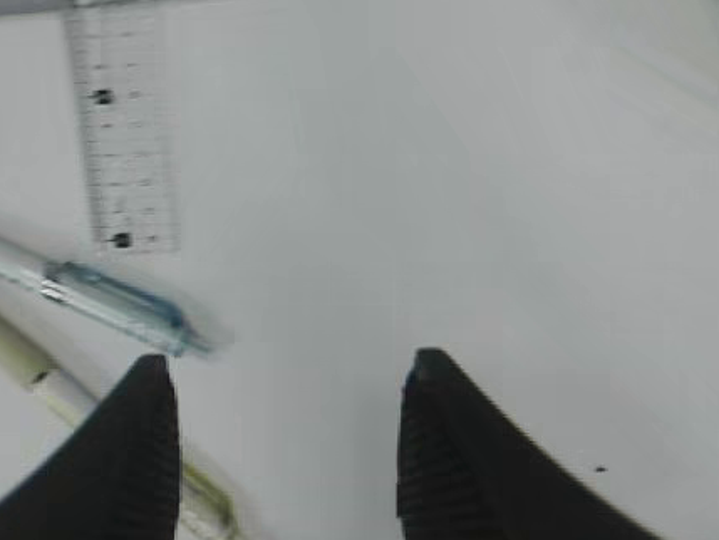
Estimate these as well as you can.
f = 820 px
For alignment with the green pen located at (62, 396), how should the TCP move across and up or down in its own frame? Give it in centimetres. left: 7.3 cm / down: 10.3 cm
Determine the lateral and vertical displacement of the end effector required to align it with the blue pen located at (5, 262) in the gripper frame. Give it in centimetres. left: 9.2 cm / down: 6.1 cm
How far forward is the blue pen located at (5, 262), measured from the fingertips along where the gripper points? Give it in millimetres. approx. 150 mm
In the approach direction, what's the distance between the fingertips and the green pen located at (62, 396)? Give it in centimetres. approx. 13.1 cm
